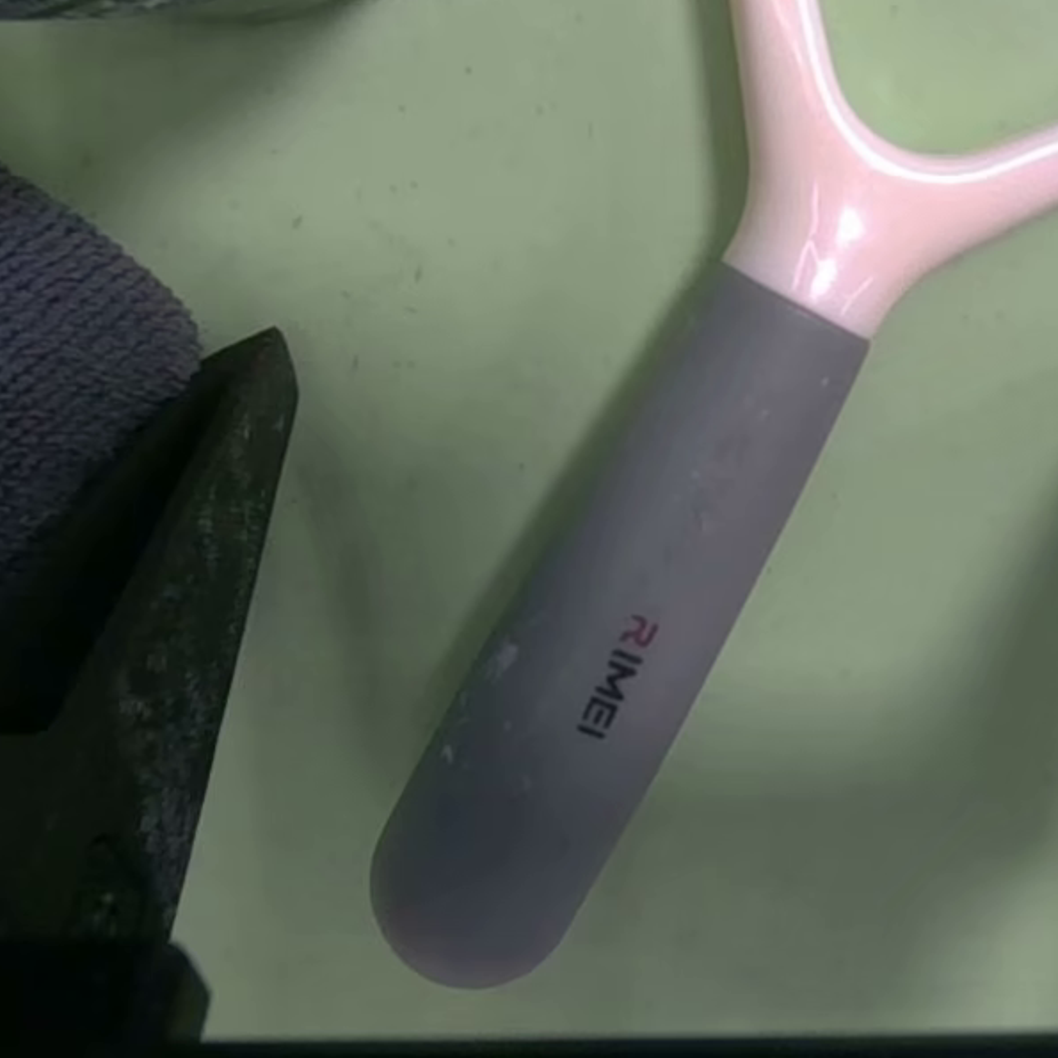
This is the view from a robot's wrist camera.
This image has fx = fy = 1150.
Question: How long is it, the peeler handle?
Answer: About 3.3 inches

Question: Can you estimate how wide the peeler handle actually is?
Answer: About 0.8 inches

